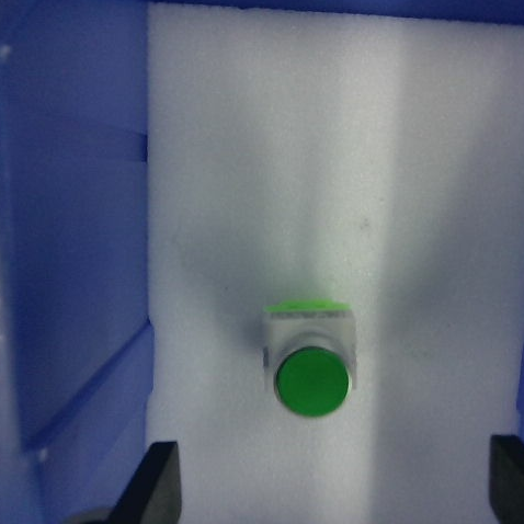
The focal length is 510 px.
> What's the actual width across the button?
2.7 centimeters.
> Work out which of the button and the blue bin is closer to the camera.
The blue bin.
